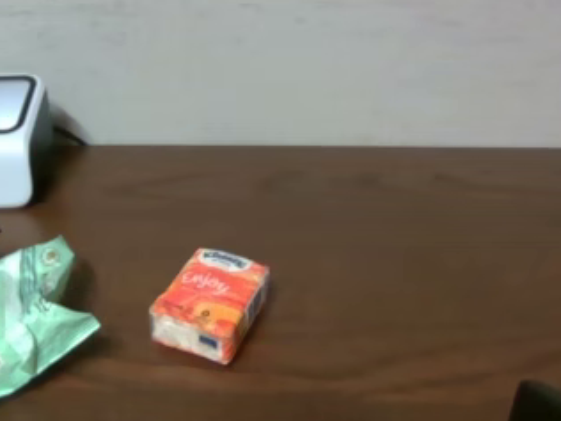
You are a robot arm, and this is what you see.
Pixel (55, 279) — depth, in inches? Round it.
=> 13
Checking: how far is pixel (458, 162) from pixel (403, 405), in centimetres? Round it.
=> 33
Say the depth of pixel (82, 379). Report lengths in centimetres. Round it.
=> 31
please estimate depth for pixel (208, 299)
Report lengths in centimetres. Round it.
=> 33
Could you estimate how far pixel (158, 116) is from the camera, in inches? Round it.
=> 23
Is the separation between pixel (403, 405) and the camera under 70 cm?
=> yes
